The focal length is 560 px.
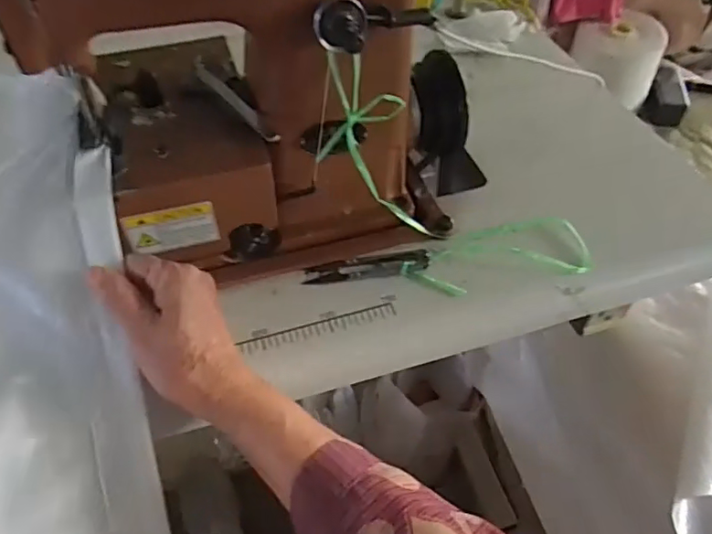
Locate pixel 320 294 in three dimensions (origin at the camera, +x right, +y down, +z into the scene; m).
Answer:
(-0.028, 0.022, 0.442)

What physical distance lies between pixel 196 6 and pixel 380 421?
0.779 meters

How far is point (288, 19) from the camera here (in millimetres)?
354

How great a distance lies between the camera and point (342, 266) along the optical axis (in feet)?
1.498

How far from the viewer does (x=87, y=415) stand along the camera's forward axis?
35.7 centimetres

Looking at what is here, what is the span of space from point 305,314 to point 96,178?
173mm

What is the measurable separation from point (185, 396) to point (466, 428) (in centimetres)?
74.0

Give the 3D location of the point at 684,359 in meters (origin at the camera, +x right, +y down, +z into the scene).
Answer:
(0.363, 0.103, 0.617)

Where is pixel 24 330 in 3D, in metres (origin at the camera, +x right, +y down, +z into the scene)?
(-0.209, 0.040, 0.358)

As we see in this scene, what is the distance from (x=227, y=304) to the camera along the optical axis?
0.432 meters

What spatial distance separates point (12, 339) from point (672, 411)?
60.8 centimetres

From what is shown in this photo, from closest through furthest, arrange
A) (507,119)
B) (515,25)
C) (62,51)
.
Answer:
(62,51), (507,119), (515,25)

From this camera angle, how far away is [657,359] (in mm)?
637

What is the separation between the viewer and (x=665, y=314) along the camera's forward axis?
67.6 centimetres

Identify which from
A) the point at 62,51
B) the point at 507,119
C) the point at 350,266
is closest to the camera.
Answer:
the point at 62,51

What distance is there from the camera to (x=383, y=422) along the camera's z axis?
966 mm

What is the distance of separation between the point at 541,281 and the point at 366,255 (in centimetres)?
14.4

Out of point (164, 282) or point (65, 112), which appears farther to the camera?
point (65, 112)

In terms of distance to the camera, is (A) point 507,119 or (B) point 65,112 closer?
(B) point 65,112

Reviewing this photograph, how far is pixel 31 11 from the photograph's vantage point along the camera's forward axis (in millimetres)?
310

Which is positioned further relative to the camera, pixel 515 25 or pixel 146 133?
pixel 515 25

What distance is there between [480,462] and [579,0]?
2.775 ft

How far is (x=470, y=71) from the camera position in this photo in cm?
66.3
